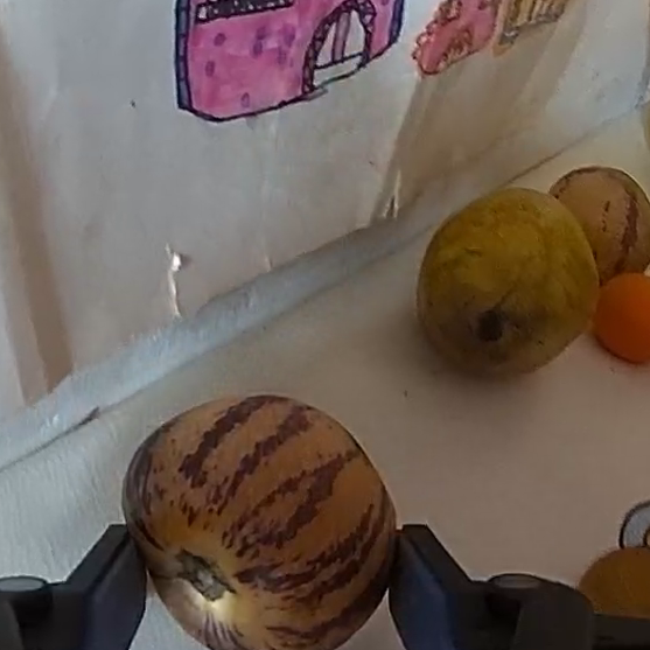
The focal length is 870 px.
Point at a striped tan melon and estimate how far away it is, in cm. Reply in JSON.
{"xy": [259, 542], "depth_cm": 13.1}
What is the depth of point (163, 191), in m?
0.17
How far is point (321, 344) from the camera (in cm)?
25.3
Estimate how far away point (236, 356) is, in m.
0.24
